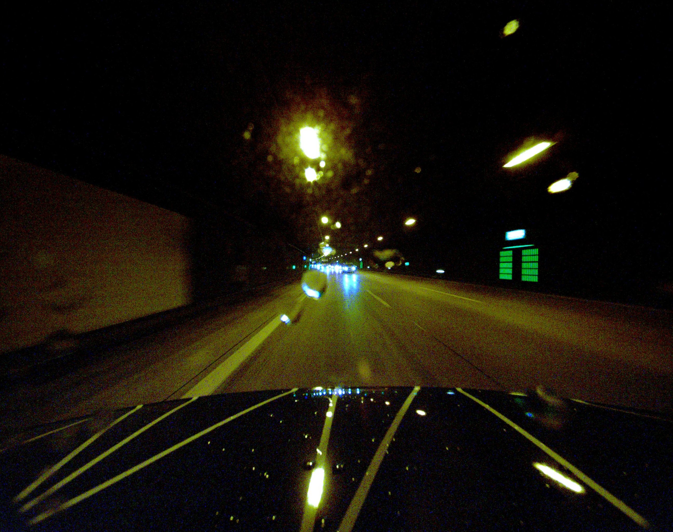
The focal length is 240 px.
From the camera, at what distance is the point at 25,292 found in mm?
4156

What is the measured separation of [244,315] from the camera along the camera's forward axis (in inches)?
332

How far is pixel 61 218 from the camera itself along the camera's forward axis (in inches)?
185

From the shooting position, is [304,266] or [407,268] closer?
[407,268]

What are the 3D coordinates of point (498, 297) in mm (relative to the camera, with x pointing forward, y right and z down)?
(10204, 6928, 1246)

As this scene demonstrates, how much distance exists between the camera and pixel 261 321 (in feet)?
24.5

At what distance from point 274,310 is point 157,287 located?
3812 millimetres

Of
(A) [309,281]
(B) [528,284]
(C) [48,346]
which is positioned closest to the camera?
(C) [48,346]

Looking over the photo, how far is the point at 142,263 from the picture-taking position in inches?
262

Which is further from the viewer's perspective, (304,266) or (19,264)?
(304,266)

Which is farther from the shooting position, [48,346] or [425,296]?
[425,296]

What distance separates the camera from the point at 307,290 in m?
16.1

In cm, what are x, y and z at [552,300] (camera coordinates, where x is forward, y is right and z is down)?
(884, 803, 120)

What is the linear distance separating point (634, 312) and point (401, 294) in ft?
25.1

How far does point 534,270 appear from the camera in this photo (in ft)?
41.3

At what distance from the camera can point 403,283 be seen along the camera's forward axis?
60.4 ft

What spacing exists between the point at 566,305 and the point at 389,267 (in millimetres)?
36406

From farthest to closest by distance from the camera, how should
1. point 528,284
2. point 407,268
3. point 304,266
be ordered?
point 304,266 → point 407,268 → point 528,284

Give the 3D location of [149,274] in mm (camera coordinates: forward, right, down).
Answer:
(6883, -5498, 178)

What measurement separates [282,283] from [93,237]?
16.3 m

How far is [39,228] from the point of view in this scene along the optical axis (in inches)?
171

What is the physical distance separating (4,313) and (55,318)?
2.44 feet

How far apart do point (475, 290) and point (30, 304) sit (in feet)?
51.1
